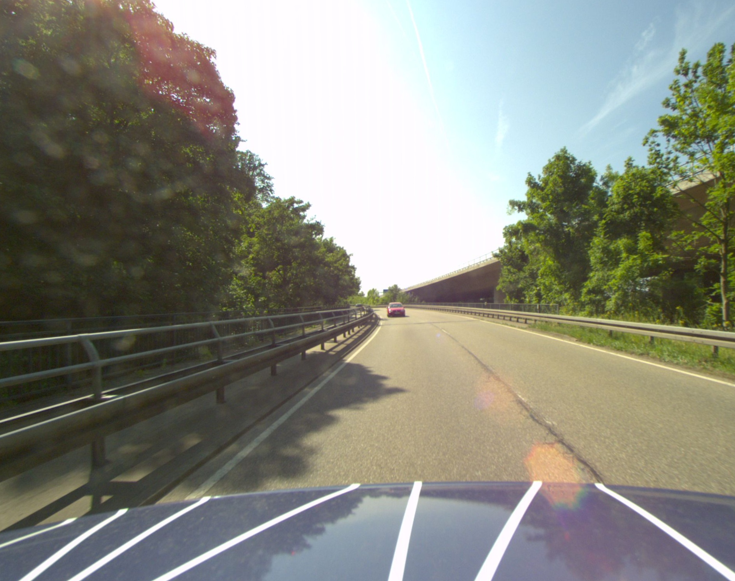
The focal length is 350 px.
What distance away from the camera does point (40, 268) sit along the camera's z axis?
37.0ft

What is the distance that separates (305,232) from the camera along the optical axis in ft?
102

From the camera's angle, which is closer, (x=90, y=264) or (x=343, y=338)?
(x=90, y=264)

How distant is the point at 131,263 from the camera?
46.7 ft

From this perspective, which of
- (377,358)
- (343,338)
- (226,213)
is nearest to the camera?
(377,358)

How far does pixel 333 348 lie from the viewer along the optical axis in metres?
12.6

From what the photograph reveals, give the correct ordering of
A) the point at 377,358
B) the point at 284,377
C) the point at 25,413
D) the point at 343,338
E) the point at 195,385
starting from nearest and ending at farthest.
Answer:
the point at 195,385
the point at 25,413
the point at 284,377
the point at 377,358
the point at 343,338

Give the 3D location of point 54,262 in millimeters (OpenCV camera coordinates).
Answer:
(-8764, -756, 11430)

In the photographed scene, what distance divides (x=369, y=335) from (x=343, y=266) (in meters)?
19.9

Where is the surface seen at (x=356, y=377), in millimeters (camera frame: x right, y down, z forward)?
(-234, 1959, 8017)

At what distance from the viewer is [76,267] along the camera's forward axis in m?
11.7

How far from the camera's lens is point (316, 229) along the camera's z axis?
33.0 metres

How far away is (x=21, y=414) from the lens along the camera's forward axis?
221 inches

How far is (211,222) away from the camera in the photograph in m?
20.8

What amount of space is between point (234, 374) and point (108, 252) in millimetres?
11467

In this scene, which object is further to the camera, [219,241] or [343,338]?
[219,241]

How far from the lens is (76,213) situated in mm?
12712

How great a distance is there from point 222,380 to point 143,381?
357 cm

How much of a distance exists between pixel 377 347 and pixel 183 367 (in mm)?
6171

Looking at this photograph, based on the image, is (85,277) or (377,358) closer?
(377,358)

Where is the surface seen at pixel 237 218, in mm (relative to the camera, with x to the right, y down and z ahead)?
(-5390, -2998, 15981)

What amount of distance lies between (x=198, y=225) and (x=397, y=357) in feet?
43.9

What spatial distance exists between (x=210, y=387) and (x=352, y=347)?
823cm
